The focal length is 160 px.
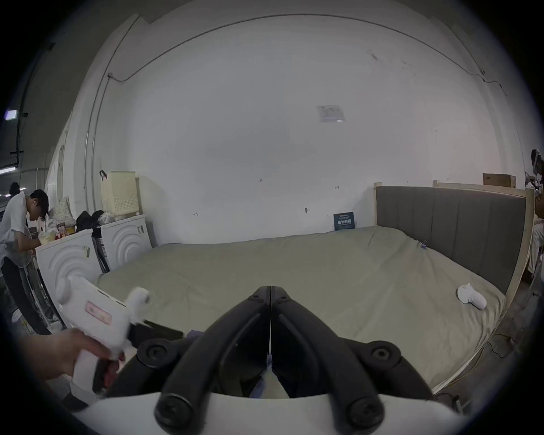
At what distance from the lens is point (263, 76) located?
1.104m

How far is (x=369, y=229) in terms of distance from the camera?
41.14 inches

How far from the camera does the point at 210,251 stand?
3.589ft

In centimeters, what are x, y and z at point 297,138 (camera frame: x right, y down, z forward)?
(20.5, -64.2, 118.4)

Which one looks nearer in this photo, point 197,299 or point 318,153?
point 197,299

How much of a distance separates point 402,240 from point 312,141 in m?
0.968

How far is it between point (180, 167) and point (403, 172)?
2.082 metres

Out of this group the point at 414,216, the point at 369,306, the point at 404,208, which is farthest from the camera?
the point at 404,208

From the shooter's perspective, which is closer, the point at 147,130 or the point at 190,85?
the point at 190,85

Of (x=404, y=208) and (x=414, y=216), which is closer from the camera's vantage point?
(x=414, y=216)

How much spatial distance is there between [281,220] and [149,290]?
1.037 meters

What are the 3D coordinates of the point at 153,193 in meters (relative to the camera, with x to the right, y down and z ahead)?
(-1.257, -0.265, 1.406)

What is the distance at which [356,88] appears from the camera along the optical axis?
1.024 meters

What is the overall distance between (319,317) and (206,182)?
1.321 m

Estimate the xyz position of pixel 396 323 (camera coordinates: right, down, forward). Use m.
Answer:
(0.317, 0.269, 0.270)

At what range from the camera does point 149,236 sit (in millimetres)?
1498

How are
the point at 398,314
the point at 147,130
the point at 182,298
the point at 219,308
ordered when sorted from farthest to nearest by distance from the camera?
the point at 147,130 > the point at 182,298 > the point at 219,308 > the point at 398,314

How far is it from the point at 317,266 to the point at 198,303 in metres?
0.514

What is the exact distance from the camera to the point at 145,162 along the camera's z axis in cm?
136.5

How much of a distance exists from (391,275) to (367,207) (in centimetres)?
88.4

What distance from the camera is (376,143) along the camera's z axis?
110.3 centimetres

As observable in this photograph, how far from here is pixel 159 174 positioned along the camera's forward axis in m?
1.367

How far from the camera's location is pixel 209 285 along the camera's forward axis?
612 millimetres
